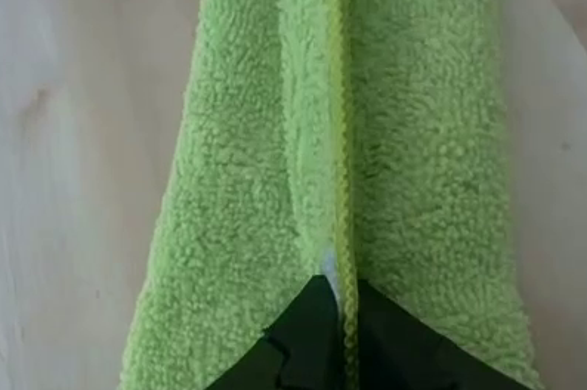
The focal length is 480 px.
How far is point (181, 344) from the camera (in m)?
0.113
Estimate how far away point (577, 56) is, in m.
0.106
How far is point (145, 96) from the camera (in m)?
0.131
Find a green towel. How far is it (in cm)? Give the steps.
Pixel: (246, 240)
Endpoints: (174, 170), (506, 162)
Size in the image = √((506 - 174)² + (170 - 162)²) = 332 px
True size ≈ 7.9 cm
Distance = focal length × true size / size in the image = 480 × 7.9 / 332 = 11.4 cm
